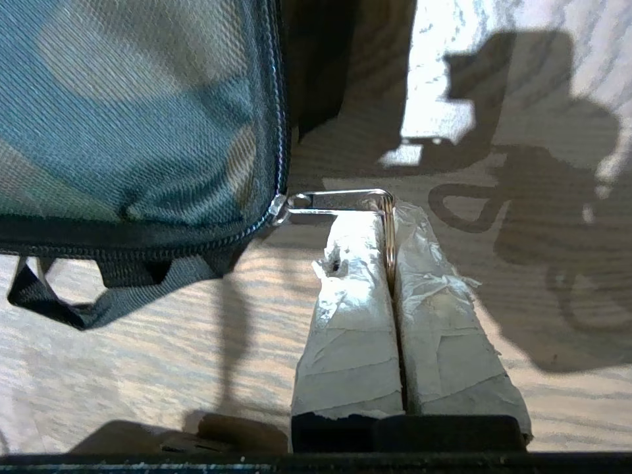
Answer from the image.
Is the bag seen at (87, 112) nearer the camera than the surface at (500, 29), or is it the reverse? the bag seen at (87, 112)
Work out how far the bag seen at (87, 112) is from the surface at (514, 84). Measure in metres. 0.210 m
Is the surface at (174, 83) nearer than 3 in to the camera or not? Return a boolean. false
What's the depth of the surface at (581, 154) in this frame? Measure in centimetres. 23.0 cm
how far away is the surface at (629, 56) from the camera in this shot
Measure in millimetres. 207 mm
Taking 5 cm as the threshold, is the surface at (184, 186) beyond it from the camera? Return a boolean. true
